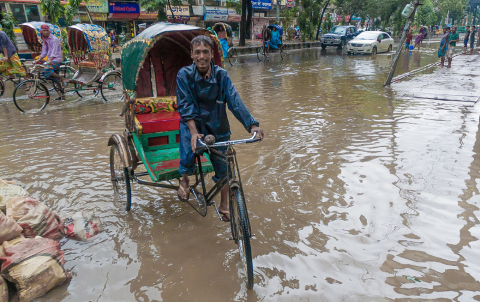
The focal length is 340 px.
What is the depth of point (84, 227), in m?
3.172
